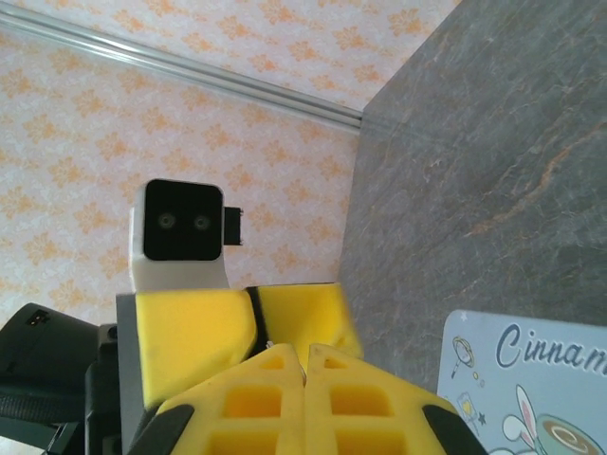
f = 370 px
Could you tell me how far apart the surface at [544, 32] and the tin box at [531, 384] really are?
29.8 cm.

Could you tell me how far apart the surface at [545, 132] and the surface at [588, 264] really are?
11.5 cm.

Could you tell me how far apart the surface at [568, 351] and the surface at [161, 37] really are?
76.4 cm.

Could you tell me how far apart the surface at [279, 65] and the surface at [99, 430] really are?
68.4 cm.

The tin box at [531, 384] is how far from the camera?
17.2 cm.

If I'm looking through this camera, how far away is the surface at [99, 430]?
14.4 cm.

